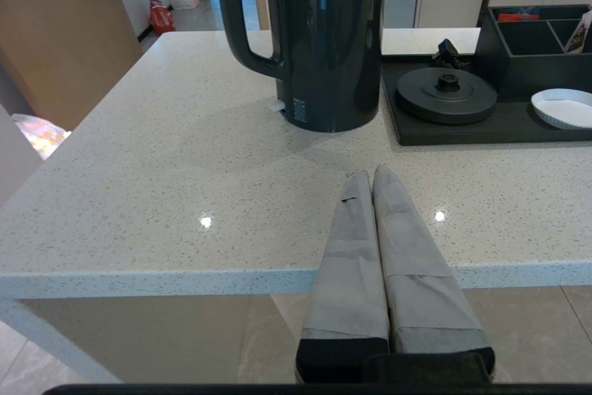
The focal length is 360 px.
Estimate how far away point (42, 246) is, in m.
0.33
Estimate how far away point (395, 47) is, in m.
0.67
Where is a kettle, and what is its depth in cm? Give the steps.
Position in the image: (326, 60)
Opposite edges: (244, 66), (380, 66)
Span in the image = 380 - 244 = 136 px
Physical span ≈ 16.7 cm
Depth = focal length * physical span / span in the image = 360 * 16.7 / 136 = 44.2 cm
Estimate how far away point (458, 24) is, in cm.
180.4
